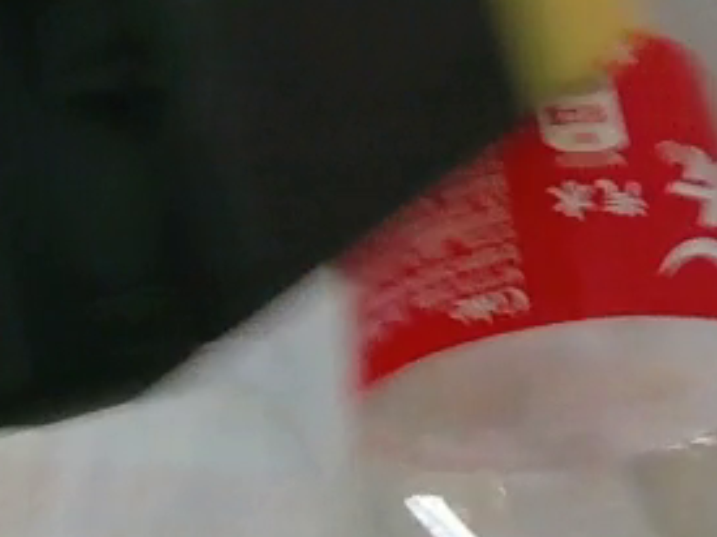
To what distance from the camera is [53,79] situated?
9.8cm

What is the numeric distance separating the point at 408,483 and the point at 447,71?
0.464 feet

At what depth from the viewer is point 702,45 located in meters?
0.181

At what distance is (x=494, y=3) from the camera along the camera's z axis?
9.8 centimetres

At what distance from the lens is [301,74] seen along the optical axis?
91 mm

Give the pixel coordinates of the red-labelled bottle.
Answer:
(590, 225)

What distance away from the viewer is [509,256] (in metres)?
0.125

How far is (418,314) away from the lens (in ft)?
0.427

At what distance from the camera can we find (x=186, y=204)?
94 mm

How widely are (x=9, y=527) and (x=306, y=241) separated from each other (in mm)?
353

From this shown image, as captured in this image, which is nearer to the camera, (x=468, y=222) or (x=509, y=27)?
(x=509, y=27)

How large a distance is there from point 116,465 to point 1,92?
0.257m

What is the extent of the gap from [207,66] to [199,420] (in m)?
0.225

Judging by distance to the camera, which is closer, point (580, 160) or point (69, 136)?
point (69, 136)

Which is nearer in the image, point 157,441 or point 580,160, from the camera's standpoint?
point 580,160

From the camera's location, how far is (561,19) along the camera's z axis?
10.1cm

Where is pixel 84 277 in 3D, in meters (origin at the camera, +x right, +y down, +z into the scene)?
(-0.025, 0.001, 0.098)

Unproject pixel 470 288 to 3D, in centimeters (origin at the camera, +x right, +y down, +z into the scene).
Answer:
(1.4, 0.2, 12.6)
